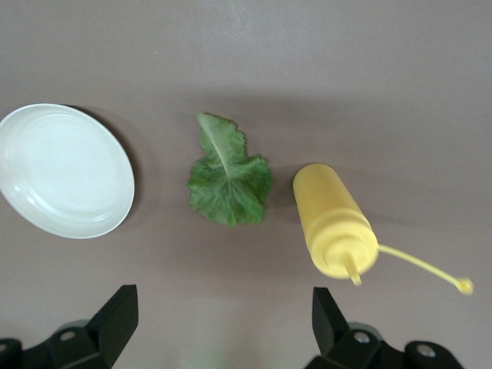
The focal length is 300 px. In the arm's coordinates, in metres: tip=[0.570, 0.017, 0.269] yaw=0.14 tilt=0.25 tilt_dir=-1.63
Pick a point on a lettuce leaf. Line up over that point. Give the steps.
Lettuce leaf: pixel (228, 173)
Spot straight below the gripper: (247, 163)
Gap right in the image ≈ -0.025 m
Gap up in the image ≈ -0.014 m
Image right, in the arm's axes = (cos(yaw), sin(yaw)) = (cos(0.14), sin(0.14)) = (0.990, 0.140)
Image up, in the arm's axes = (-sin(yaw), cos(yaw)) = (-0.140, 0.990)
Move = gap right × image right + gap up × image up = -0.025 × (0.990, 0.140) + (-0.014) × (-0.140, 0.990) = (-0.023, -0.017) m
New position = tip + move = (0.570, 0.017) + (-0.023, -0.017) = (0.547, 0.000) m
Distance to move = √((-0.023)² + (-0.017)²) = 0.029 m
Lined up already (within 0.02 m)? 0.029 ≥ 0.02, so no
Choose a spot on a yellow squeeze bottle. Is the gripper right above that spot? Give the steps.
Yellow squeeze bottle: pixel (334, 219)
Spot straight below the gripper: (247, 163)
Gap right in the image ≈ 0.086 m
Gap up in the image ≈ -0.012 m
Image right, in the arm's axes = (cos(yaw), sin(yaw)) = (cos(0.14), sin(0.14)) = (0.990, 0.140)
Image up, in the arm's axes = (-sin(yaw), cos(yaw)) = (-0.140, 0.990)
Move = gap right × image right + gap up × image up = 0.086 × (0.990, 0.140) + (-0.012) × (-0.140, 0.990) = (0.087, 0.000) m
New position = tip + move = (0.570, 0.017) + (0.087, 0.000) = (0.657, 0.017) m
Distance to move = √(0.087² + 0.000²) = 0.087 m
Lined up (within 0.02 m)? 0.087 ≥ 0.02, so no
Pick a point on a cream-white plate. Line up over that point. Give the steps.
Cream-white plate: pixel (62, 170)
Spot straight below the gripper: (247, 163)
Gap right in the image ≈ -0.269 m
Gap up in the image ≈ -0.015 m
Image right, in the arm's axes = (cos(yaw), sin(yaw)) = (cos(0.14), sin(0.14)) = (0.990, 0.140)
Image up, in the arm's axes = (-sin(yaw), cos(yaw)) = (-0.140, 0.990)
Move = gap right × image right + gap up × image up = -0.269 × (0.990, 0.140) + (-0.015) × (-0.140, 0.990) = (-0.264, -0.053) m
New position = tip + move = (0.570, 0.017) + (-0.264, -0.053) = (0.306, -0.036) m
Distance to move = √((-0.264)² + (-0.053)²) = 0.269 m
Lined up already (within 0.02 m)? 0.269 ≥ 0.02, so no
